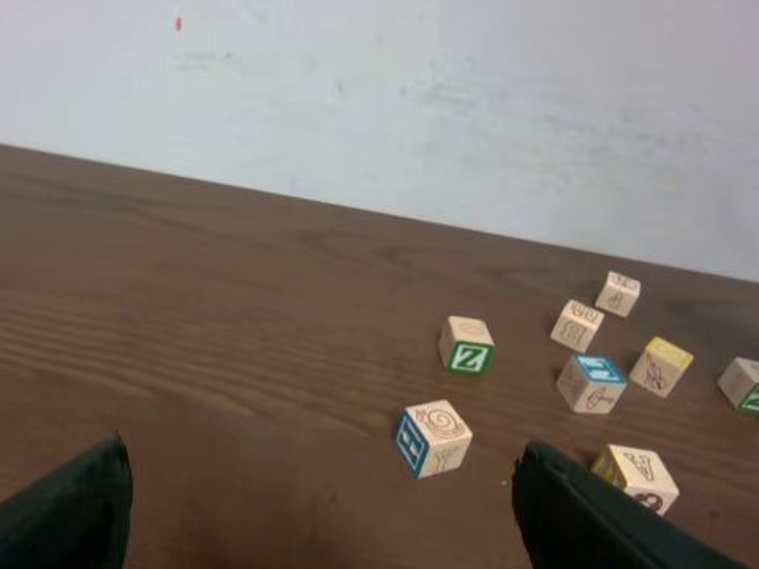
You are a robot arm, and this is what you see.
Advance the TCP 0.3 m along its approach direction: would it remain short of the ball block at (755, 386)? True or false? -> false
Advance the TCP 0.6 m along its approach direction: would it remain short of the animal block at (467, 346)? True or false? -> false
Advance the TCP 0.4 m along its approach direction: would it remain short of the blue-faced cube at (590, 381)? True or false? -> false
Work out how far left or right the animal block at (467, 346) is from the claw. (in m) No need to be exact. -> right 0.10
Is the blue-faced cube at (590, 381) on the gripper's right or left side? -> right
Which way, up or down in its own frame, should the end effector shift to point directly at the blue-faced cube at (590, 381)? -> down
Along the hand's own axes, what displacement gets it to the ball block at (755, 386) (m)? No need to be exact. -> right 0.33, down 0.17, forward 0.24
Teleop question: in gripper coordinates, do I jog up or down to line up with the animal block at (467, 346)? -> down
